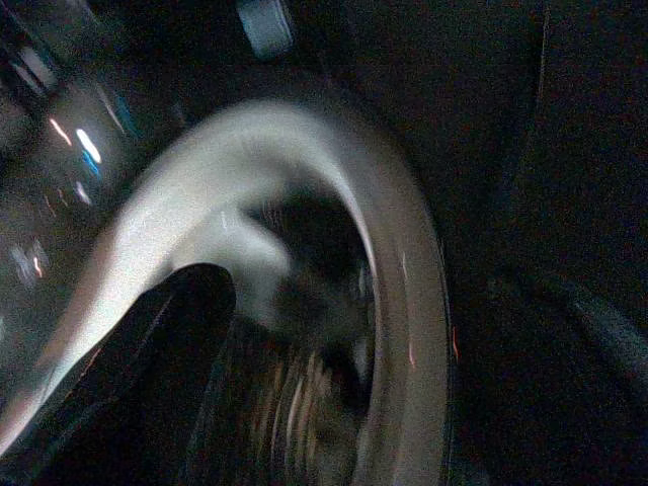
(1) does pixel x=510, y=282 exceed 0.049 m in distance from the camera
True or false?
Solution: True
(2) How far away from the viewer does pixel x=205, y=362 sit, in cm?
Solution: 7.2 cm
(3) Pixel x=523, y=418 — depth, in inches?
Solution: 2.6 in
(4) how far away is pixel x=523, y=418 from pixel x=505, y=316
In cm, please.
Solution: 2.0 cm
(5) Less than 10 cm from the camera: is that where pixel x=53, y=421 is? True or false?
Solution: True
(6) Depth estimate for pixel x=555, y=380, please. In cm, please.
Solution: 7.1 cm
